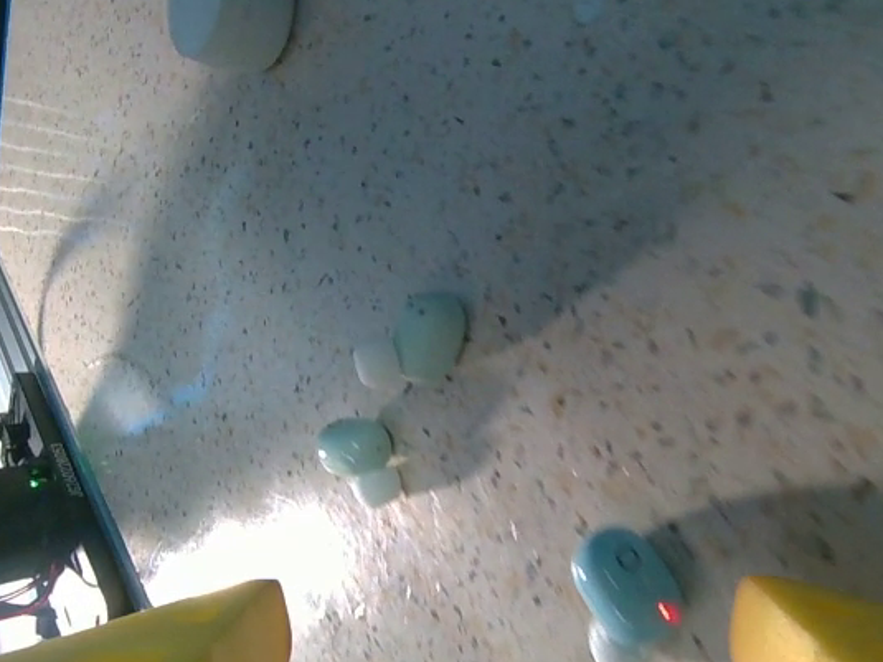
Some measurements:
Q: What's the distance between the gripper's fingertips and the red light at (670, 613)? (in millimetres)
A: Roughly 33 millimetres.
